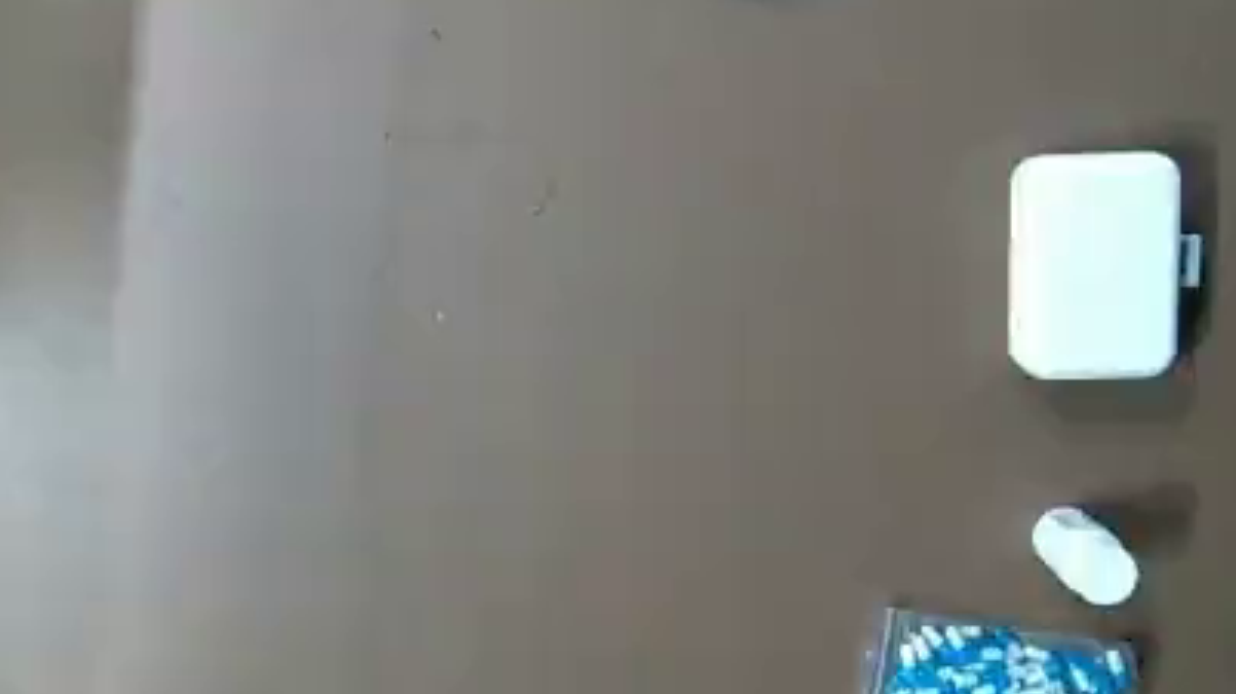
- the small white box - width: 7.7 centimeters.
